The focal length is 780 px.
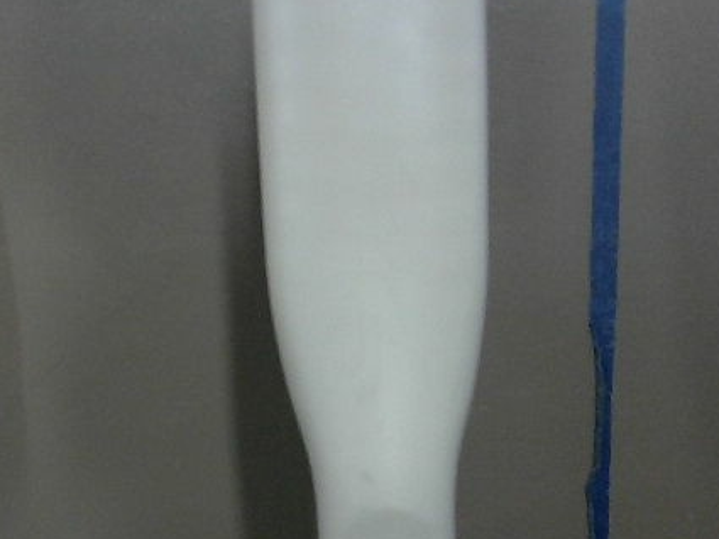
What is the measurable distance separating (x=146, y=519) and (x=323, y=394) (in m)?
0.218

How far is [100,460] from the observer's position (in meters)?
0.311

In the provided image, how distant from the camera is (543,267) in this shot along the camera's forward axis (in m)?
0.297

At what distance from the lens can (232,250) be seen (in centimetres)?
29.6

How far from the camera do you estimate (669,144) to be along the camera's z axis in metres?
0.289

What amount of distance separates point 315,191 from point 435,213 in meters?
0.019

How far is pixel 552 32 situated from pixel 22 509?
0.278m

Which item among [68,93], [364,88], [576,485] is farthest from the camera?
[576,485]

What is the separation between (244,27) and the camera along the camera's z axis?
283 millimetres

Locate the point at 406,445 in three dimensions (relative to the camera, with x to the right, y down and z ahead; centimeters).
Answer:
(0.8, 2.9, 12.8)

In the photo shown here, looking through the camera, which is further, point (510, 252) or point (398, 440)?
point (510, 252)

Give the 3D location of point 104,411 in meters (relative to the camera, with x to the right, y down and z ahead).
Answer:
(-0.102, 0.057, 0.307)

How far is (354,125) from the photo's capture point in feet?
0.401

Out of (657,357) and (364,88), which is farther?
(657,357)

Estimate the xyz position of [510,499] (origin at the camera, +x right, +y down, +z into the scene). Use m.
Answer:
(0.059, 0.091, 0.311)

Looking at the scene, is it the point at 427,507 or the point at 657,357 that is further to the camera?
the point at 657,357

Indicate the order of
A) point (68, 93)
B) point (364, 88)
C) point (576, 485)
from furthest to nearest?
point (576, 485) > point (68, 93) > point (364, 88)

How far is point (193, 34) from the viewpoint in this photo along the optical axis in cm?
28.4

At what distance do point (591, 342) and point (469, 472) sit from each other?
0.069m

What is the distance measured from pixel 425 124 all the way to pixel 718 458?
9.61 inches

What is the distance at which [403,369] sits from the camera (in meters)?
0.127

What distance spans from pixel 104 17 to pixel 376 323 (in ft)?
0.690

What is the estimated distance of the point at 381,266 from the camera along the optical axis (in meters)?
0.124
